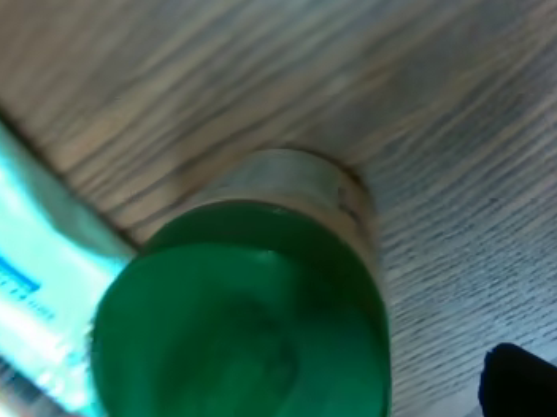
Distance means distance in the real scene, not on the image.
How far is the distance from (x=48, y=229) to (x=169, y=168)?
0.047 m

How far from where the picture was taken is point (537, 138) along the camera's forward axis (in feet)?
0.537

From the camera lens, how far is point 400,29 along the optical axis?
0.522ft

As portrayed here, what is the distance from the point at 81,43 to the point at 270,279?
0.124m

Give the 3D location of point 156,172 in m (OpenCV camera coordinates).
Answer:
(-0.045, -0.013, 0.187)

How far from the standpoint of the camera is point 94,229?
0.187 metres

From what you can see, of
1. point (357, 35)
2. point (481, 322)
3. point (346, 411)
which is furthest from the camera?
point (481, 322)

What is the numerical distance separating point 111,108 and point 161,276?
0.099 m

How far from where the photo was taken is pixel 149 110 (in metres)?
0.179

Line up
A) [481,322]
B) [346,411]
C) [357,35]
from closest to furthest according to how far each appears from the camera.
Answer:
1. [346,411]
2. [357,35]
3. [481,322]

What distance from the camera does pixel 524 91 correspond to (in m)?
0.160

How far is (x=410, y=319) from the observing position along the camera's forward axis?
0.624 feet

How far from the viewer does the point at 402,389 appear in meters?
0.200

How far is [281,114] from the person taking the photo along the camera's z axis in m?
0.173

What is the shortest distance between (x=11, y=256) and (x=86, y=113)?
59 mm

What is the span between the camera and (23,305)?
0.188 metres

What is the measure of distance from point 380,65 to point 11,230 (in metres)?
0.139

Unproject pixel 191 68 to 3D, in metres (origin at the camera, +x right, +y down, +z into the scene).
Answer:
(-0.030, -0.048, 0.172)

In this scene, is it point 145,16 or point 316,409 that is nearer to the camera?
point 316,409

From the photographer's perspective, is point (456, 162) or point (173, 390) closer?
point (173, 390)

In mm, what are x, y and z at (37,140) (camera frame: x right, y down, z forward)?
(-93, -26, 190)

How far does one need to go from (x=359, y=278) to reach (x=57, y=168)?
135 millimetres

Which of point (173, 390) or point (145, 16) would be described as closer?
point (173, 390)
